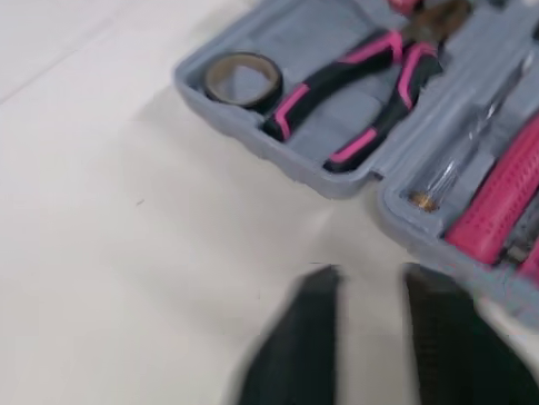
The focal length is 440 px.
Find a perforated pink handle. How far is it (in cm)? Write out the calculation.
Location: (480, 231)
Edge pixels: (493, 171), (533, 196)
Apparent span = √((533 − 493)² + (196 − 171)²) = 47 px
Real span ≈ 2.2 cm
Depth = focal length × real span ÷ apparent span = 440 × 2.2 ÷ 47 = 20.6 cm
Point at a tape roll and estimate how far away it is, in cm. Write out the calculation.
Location: (223, 70)
Edge pixels: (207, 69), (282, 90)
Apparent span = √((282 − 207)² + (90 − 69)²) = 78 px
Real span ≈ 4.2 cm
Depth = focal length × real span ÷ apparent span = 440 × 4.2 ÷ 78 = 23.7 cm
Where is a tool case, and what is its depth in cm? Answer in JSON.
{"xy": [302, 23], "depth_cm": 25.6}
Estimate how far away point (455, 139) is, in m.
0.222
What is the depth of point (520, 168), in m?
0.210
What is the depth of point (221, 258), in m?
0.194
